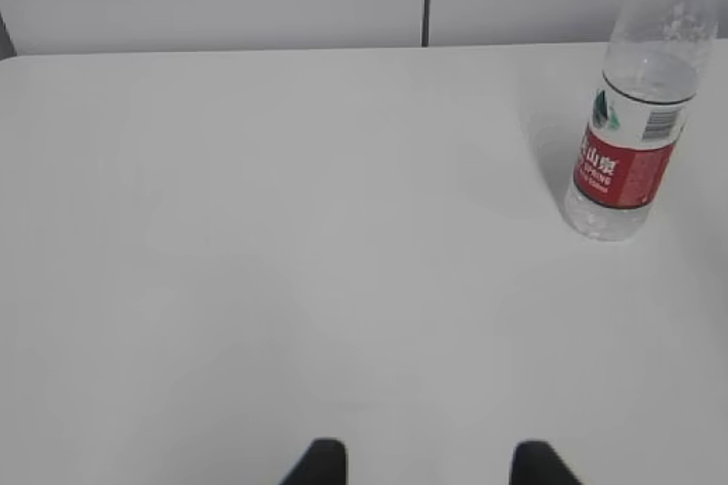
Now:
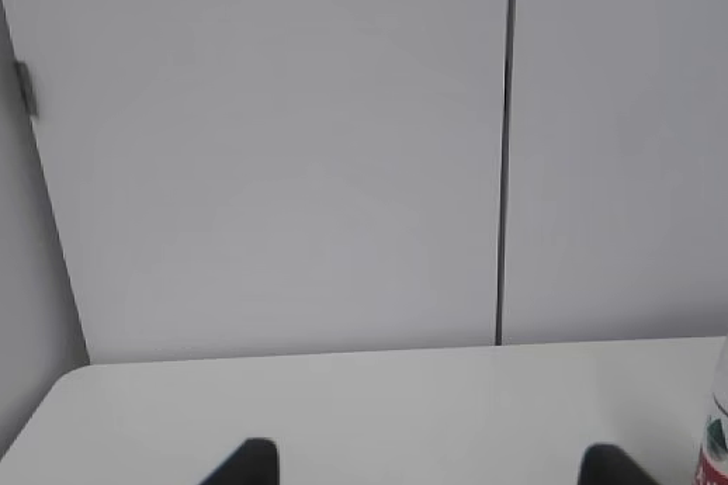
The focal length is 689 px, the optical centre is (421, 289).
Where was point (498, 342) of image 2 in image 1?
[424, 43]
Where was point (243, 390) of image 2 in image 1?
[177, 80]
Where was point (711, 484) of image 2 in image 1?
[592, 149]
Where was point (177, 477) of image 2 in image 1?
[124, 153]
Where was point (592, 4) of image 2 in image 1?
out of view
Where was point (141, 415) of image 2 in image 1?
[78, 100]
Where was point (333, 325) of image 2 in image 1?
[261, 20]
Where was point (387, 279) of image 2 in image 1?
out of view
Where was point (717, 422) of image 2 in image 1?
[602, 93]
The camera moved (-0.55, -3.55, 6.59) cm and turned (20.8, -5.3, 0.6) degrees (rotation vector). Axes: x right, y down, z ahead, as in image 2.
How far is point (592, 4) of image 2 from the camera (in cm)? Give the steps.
Same point in image 1: out of view, so can't triangulate
Depth by eye: about 56.3 cm
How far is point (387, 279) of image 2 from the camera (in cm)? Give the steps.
Same point in image 1: out of view, so can't triangulate
Depth by eye: about 65.4 cm
